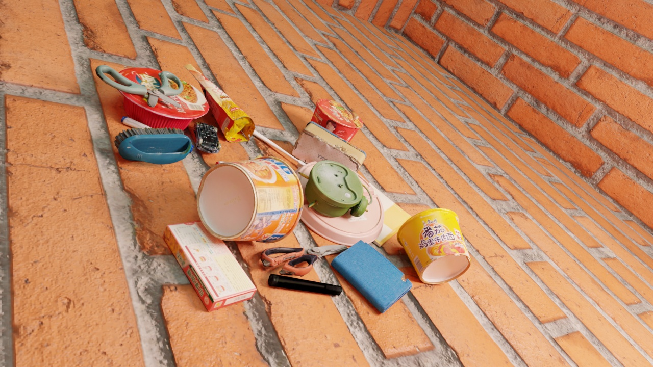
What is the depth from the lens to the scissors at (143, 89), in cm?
94.3
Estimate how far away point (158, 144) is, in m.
0.837
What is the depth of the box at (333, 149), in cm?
114.1
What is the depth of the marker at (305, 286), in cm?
77.6
